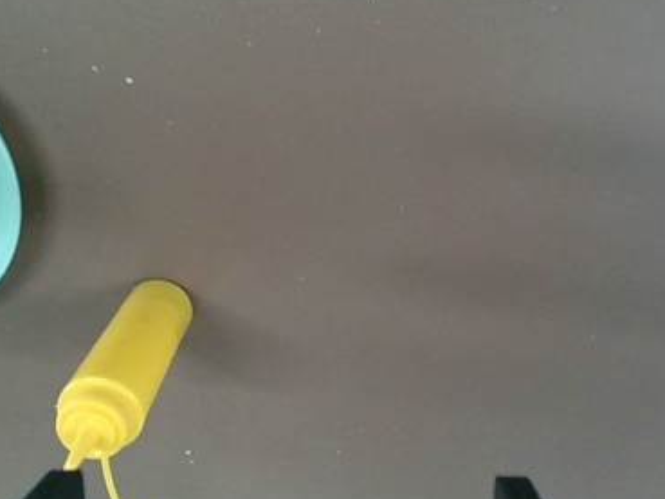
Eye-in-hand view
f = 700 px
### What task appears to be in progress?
Possibly reaching for a condiment bottle

### Tell me the distance from the viewpoint to the yellow squeeze bottle at pixel (125,370). Answer in centimetres. Format: JSON
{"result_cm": 39.4}

### Estimate the camera's range to the spot at (184,168). Answer in centimetres. Format: JSON
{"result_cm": 47.0}

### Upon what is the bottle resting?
The bottle is resting on a plain grey surface.

### How far off is the spot at (242,81) from the yellow squeeze bottle at pixel (125,370) (centimetres)? Format: JSON
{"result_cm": 19.2}

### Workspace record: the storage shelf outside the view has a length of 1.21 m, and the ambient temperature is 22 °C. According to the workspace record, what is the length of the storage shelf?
The storage shelf has a recorded length of 1.21 m.

### Determine whether the spot at (518,263) is located at a distance greater than 70 centimeters from the camera. Format: JSON
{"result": false}

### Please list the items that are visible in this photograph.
Squeeze bottle, turquoise round-edged object, grey surface, gripper tips

